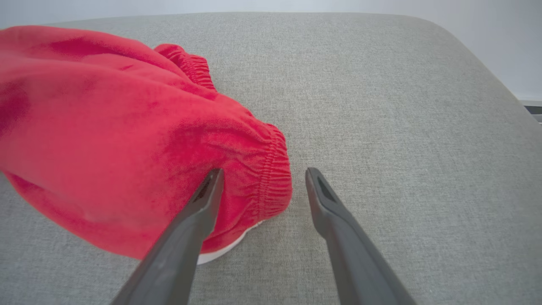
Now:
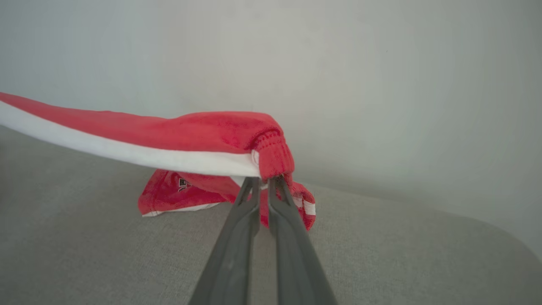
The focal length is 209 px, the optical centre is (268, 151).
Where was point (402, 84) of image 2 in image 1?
out of view
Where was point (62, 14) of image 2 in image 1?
out of view
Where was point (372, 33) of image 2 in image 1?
out of view
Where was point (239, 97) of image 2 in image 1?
out of view
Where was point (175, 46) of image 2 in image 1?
out of view
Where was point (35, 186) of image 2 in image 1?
out of view
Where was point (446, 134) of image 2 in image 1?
out of view
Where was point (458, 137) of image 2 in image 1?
out of view
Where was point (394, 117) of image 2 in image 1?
out of view
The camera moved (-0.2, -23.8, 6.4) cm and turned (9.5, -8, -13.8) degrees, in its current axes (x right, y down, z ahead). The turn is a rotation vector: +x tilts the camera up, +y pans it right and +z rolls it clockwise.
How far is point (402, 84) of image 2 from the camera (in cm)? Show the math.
In image 1: out of view, so can't triangulate
Depth ≈ 27.8 cm
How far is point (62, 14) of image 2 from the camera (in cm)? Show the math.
In image 1: out of view, so can't triangulate
Depth ≈ 35.6 cm
